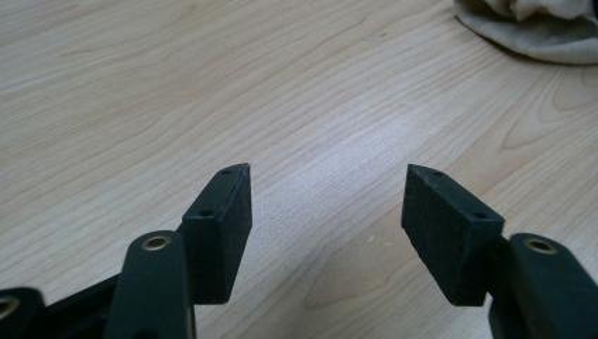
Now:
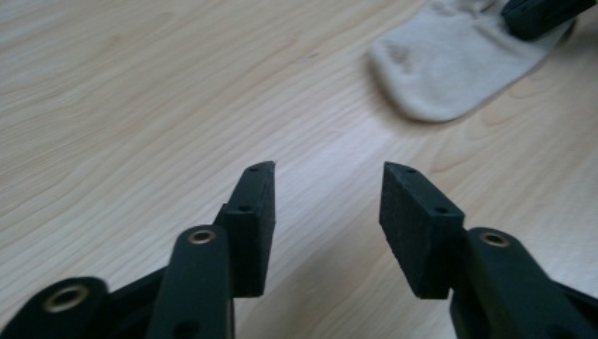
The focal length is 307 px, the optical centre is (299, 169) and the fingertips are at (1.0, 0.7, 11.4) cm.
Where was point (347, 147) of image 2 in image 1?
[419, 119]
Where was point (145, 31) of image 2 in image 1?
[221, 2]
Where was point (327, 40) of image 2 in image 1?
[397, 21]
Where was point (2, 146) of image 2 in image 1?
[94, 94]
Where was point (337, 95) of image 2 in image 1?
[409, 72]
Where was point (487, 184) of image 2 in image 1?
[558, 164]
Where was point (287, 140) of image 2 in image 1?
[360, 109]
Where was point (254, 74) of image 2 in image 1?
[326, 47]
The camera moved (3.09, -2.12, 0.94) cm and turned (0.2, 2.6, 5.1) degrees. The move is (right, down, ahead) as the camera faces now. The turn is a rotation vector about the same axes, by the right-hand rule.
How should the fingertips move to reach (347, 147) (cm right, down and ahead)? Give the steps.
Match in image 1: (419, 119)
Lens distortion: small
Without the rotation = (419, 119) rotated by (-0.2, -2.6, -5.1) degrees = (398, 111)
Parallax in x = 398 - 347 = 51 px
Pixels from centre = 398 - 299 = 99 px
Depth = (focal length × move right - pixels from centre × move ahead) / parallax = (307 × 3.09 - 99 × 0.94) / 51 = (948.63 - 93.06) / 51 = 855.57 / 51 = 16.8 cm
Right of the camera = (x - centre x) × depth / focal length = (347 - 299) × 16.8 / 307 = 2.6 cm
Down from the camera = (y - centre y) × depth / focal length = (147 - 169) × 16.8 / 307 = -1.2 cm
Offset = (right, down, depth) - fingertips = (2.6, -1.2, 16.8) - (1.0, 0.7, 11.4) = (1.6, -1.9, 5.4) cm
Would the fingertips close on that exact spot? no
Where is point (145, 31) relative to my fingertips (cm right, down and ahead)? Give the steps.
Match in image 1: (221, 2)
Lens distortion: small
Without the rotation = (221, 2) rotated by (-0.2, -2.6, -5.1) degrees = (191, 9)
Parallax in x = 191 - 145 = 46 px
Pixels from centre = 191 - 299 = -108 px
Depth = (focal length × move right - pixels from centre × move ahead) / parallax = (307 × 3.09 - (-108) × 0.94) / 46 = (948.63 - (-101.52)) / 46 = 1050.15 / 46 = 22.8 cm
Right of the camera = (x - centre x) × depth / focal length = (145 - 299) × 22.8 / 307 = -11.4 cm
Down from the camera = (y - centre y) × depth / focal length = (31 - 169) × 22.8 / 307 = -10.2 cm
Offset = (right, down, depth) - fingertips = (-11.4, -10.2, 22.8) - (1.0, 0.7, 11.4) = (-12.4, -10.9, 11.4) cm
Would the fingertips close on that exact spot? no
